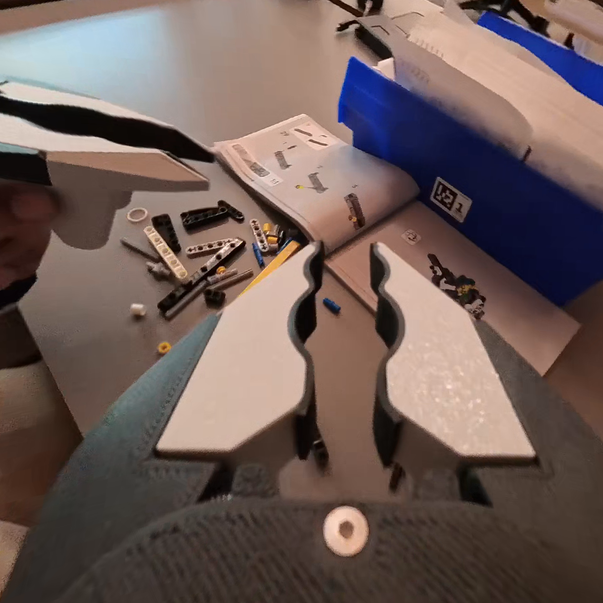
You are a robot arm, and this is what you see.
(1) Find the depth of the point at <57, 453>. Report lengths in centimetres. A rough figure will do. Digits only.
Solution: 30
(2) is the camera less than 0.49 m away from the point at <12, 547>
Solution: yes
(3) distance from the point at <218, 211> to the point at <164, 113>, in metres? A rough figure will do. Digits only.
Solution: 0.18
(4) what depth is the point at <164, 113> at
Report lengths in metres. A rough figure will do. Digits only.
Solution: 0.43
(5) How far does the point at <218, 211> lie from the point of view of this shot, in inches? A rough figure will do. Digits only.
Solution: 13
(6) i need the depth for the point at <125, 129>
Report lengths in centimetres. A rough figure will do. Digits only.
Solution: 20
